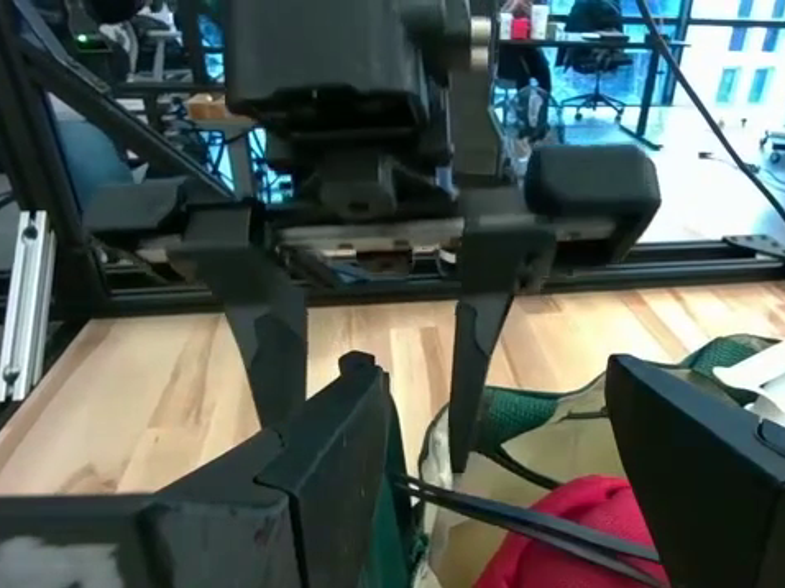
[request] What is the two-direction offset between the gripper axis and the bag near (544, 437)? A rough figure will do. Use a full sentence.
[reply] To line the gripper up with the bag near (544, 437) in its own frame, it should move 2 cm to the right and 7 cm down.
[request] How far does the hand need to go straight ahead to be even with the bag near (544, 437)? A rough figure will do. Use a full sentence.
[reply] The axial distance from the jaws to the bag near (544, 437) is 8 cm.
